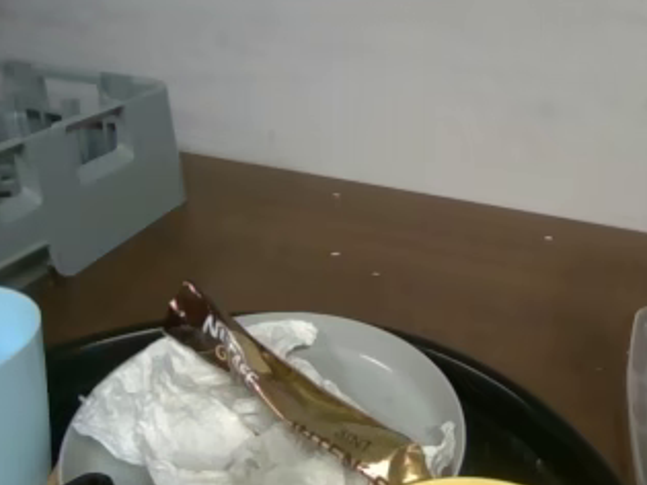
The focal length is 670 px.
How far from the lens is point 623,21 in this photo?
0.511m

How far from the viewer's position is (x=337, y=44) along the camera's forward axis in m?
0.621

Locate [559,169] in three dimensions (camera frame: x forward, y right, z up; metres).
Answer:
(0.583, 0.215, 0.067)

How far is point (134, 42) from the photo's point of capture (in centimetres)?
71.0

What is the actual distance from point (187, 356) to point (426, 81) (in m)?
0.354

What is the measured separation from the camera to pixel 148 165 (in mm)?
570

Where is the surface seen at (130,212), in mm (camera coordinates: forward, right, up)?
(553, -147, 23)

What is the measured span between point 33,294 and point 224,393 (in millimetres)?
201

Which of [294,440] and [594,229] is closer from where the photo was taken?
[294,440]

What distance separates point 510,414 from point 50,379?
247 millimetres

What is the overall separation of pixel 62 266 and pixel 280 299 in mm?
150

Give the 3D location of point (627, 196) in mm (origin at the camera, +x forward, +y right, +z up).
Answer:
(567, 274, 42)

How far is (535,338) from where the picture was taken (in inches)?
16.78

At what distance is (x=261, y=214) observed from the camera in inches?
23.69

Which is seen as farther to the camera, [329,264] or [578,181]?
[578,181]

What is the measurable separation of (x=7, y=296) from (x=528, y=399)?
0.817 ft

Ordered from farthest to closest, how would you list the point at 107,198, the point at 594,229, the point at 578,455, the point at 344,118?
the point at 344,118 > the point at 594,229 > the point at 107,198 > the point at 578,455

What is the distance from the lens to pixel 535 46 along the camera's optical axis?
21.61 inches

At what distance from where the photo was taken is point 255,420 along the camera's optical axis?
13.49 inches

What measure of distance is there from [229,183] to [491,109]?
25.9 centimetres

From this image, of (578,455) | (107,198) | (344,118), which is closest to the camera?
(578,455)

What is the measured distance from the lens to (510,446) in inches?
12.96
